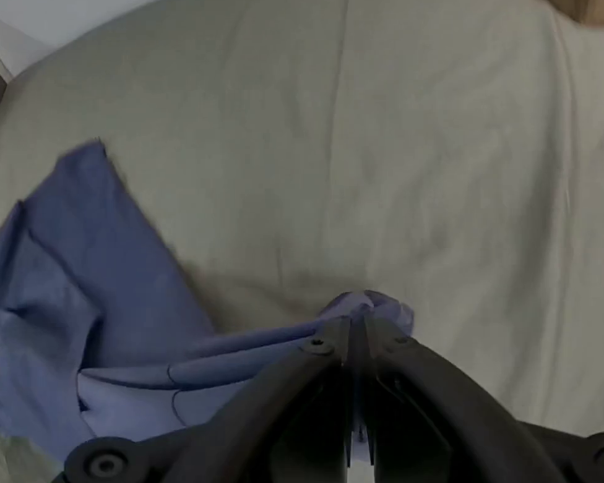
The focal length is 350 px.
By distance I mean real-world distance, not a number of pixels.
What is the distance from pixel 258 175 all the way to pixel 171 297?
0.469ft

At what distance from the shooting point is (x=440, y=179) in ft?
0.95

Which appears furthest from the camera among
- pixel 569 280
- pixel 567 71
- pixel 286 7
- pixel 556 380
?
pixel 286 7

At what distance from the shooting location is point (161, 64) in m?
0.51

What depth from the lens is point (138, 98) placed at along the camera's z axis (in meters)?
0.47

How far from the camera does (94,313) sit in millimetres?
305

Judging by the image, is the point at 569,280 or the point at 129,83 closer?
the point at 569,280

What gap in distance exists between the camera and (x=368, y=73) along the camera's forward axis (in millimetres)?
376

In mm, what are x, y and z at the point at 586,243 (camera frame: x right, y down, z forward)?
(230, 13, 226)

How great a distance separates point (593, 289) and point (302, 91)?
1.191 ft

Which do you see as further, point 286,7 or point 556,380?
point 286,7

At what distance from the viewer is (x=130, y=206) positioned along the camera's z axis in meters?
0.36

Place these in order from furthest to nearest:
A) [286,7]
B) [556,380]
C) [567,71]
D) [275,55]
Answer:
[286,7] → [275,55] → [567,71] → [556,380]

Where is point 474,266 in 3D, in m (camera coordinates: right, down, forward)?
(0.131, 0.023, 0.250)

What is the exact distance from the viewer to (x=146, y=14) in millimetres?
671

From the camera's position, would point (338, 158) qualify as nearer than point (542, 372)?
No

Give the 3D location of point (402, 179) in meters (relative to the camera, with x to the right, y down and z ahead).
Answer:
(0.089, -0.054, 0.301)

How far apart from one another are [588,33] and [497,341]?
479 millimetres

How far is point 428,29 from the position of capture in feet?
1.30

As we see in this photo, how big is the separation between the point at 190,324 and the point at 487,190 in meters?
0.28

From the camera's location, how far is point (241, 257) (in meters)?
0.31

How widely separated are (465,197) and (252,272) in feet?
0.63

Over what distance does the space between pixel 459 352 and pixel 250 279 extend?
172 mm
